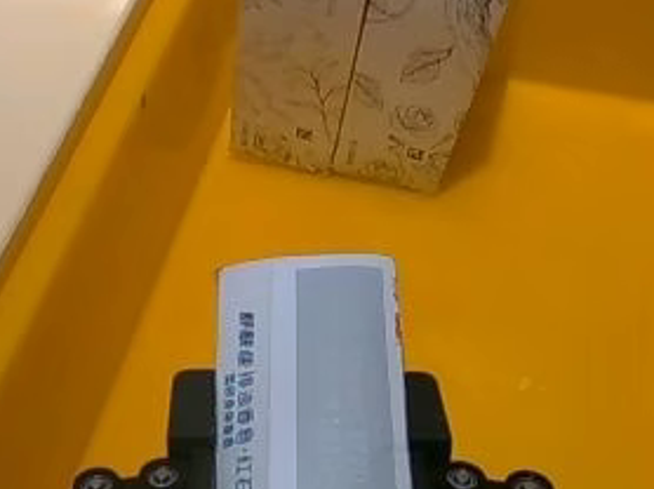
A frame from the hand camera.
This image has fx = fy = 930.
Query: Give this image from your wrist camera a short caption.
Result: Gripper holding a package in a yellow bin
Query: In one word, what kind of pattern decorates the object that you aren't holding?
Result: Floral
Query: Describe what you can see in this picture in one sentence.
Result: My black gripper is holding a white and pale grey-blue package with printed characters above a yellow-orange surface, where a cream box decorated with plant drawings sits further ahead.
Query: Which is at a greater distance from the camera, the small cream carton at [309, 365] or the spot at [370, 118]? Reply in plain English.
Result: I'd go with the spot at [370, 118].
